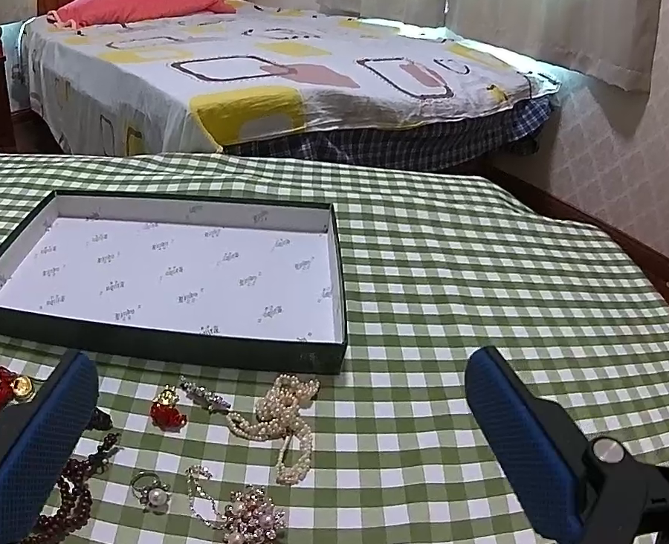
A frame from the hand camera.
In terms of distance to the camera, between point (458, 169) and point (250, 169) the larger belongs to point (458, 169).
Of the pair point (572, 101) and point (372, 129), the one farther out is point (572, 101).
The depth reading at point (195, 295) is 396 mm.
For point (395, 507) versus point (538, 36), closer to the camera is point (395, 507).
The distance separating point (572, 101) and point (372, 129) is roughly 1065 mm.
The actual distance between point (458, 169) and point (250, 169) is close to 832 mm.
